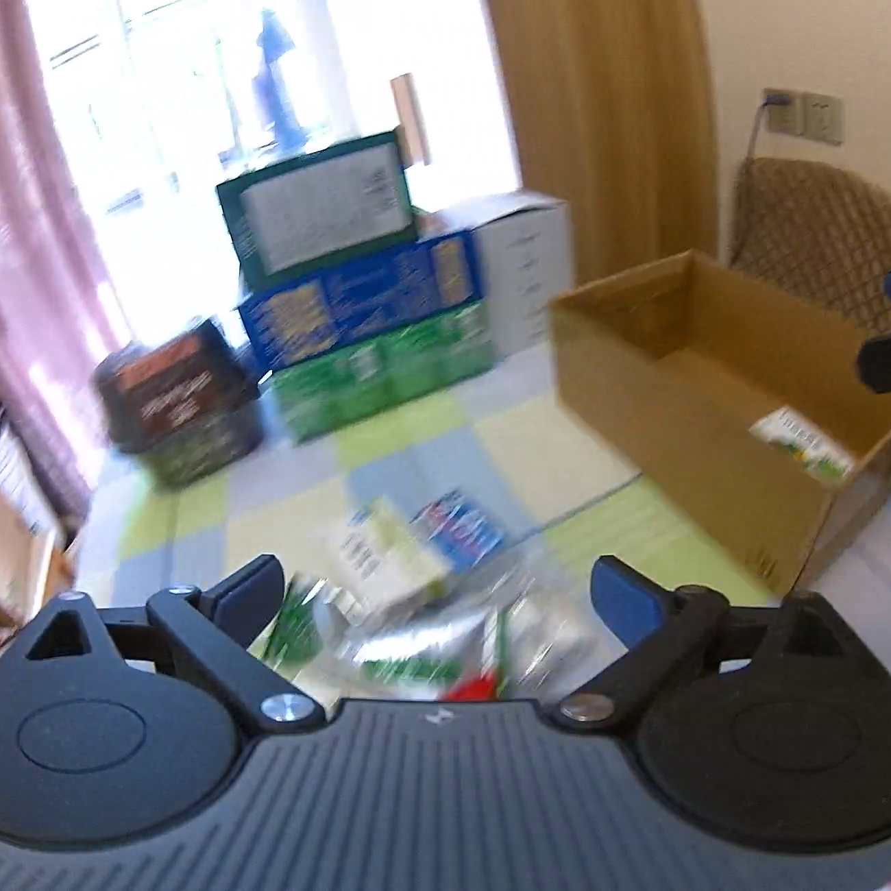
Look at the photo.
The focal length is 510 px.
What's farther from the viewpoint: the quilted chair near <840, 213> or the white-green carton near <381, 556>? Tell me briefly.

The quilted chair, it's more distant.

distance camera the green-and-white spray carton near <802, 443>
Tell me briefly.

About 0.388 meters.

In this picture, how far from the camera is the blue packet near <460, 532>? Tell me briefly.

Roughly 0.411 meters from the viewpoint.

How wide does the blue packet near <460, 532> measure? Tell me briefly.

It measures about 0.052 meters.

